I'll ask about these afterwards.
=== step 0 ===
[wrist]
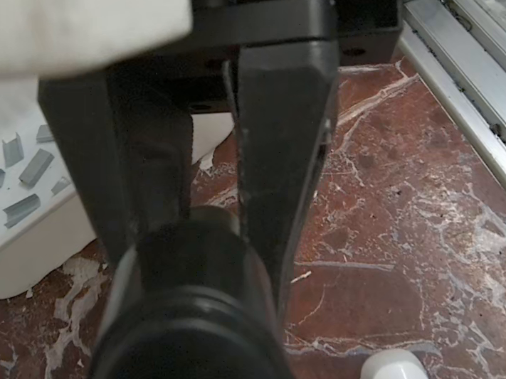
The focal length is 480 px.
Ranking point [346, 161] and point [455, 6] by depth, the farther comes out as point [455, 6].
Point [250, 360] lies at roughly 6 cm from the camera.
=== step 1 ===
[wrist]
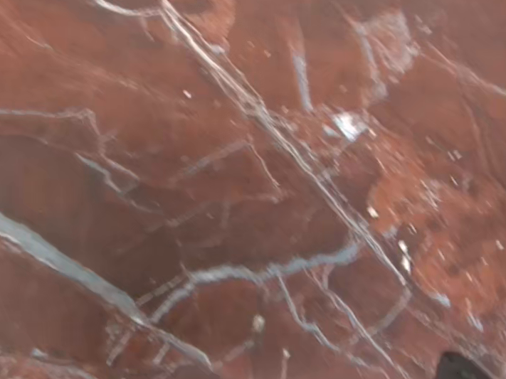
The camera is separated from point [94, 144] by 18 cm.
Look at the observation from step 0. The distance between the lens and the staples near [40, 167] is 35 cm.
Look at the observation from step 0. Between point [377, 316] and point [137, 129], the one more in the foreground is point [137, 129].
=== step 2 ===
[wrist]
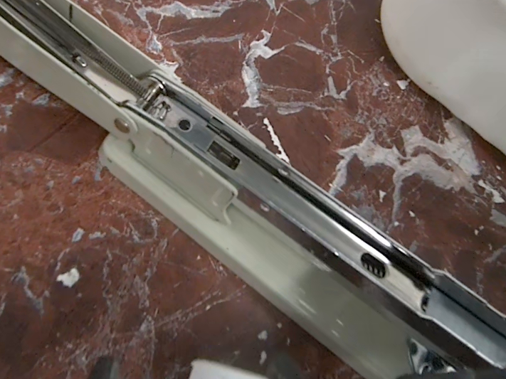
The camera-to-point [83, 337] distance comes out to 14 cm.
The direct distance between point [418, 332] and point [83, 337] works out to 10 cm.
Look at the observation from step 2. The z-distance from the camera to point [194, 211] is 16 cm.
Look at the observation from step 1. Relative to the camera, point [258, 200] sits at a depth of 19 cm.
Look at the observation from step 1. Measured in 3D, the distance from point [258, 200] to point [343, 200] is 3 cm.
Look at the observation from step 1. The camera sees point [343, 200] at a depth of 19 cm.
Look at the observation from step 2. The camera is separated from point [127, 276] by 16 cm.
